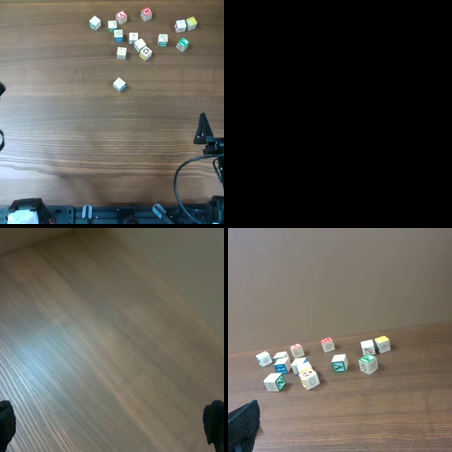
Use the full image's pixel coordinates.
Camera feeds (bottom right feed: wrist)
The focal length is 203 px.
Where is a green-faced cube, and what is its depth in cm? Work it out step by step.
Location: (368, 363)
Opposite edges: (366, 354), (370, 374)
Size in the image = √((370 - 366)² + (374 - 354)²) = 20 px
Real size ≈ 4.4 cm
Distance from the camera = focal length · real size / size in the image = 203 · 4.4 / 20 = 44.7 cm
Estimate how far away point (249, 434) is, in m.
0.087
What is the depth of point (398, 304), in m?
0.588
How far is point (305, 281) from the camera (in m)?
0.578
